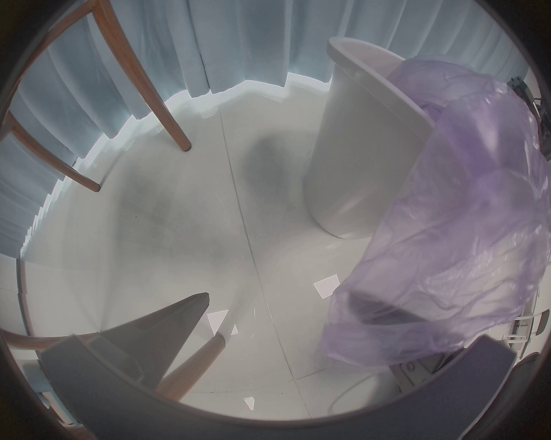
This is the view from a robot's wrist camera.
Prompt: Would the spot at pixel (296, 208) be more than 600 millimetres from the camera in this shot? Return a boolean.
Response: False

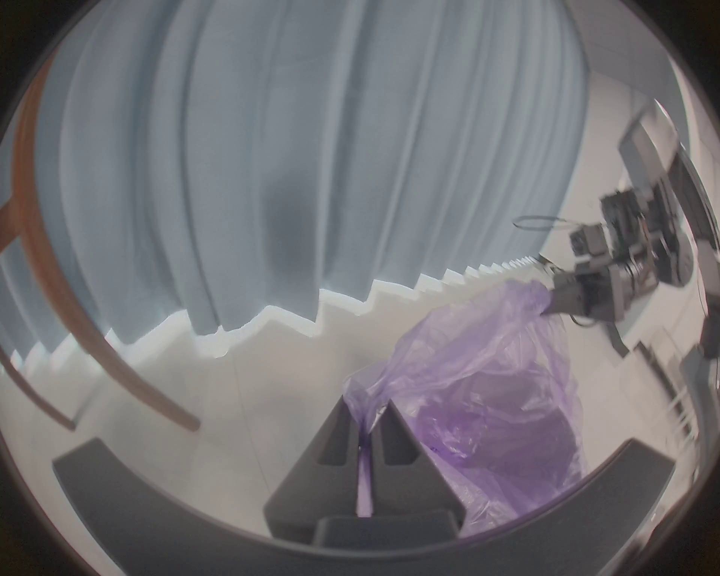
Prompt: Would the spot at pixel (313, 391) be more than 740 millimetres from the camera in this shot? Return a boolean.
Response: False

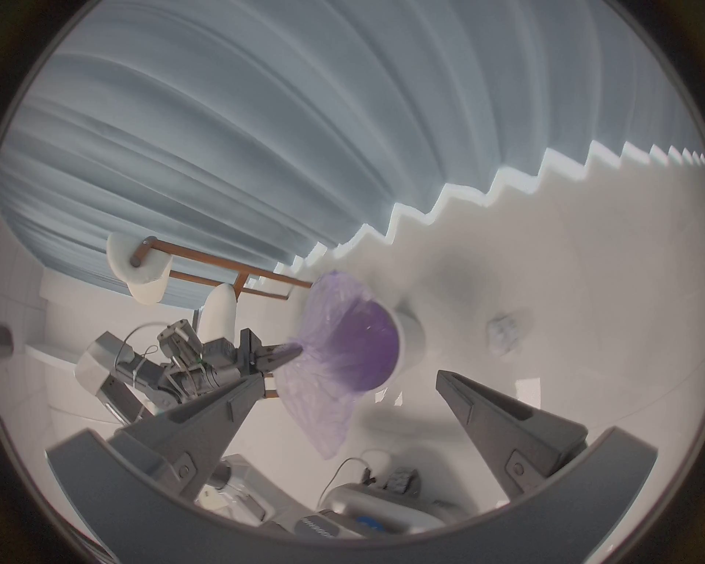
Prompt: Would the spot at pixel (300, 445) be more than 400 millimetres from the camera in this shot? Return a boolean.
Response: True

